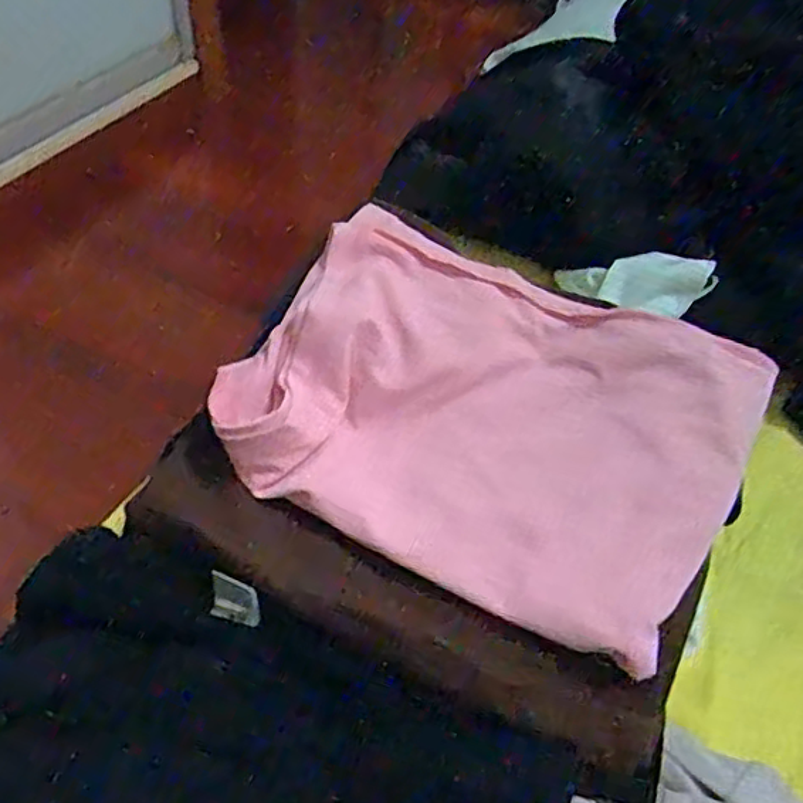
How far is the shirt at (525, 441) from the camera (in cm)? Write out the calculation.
Endpoints: (217, 369), (691, 584)
Physical span: about 30.0 cm
Span in the image = sqrt((691 - 217)^2 + (584 - 369)^2) = 520 px
Focal length: about 790 px
Depth = focal length * physical span / span in the image = 790 * 30.0 / 520 = 45.6 cm
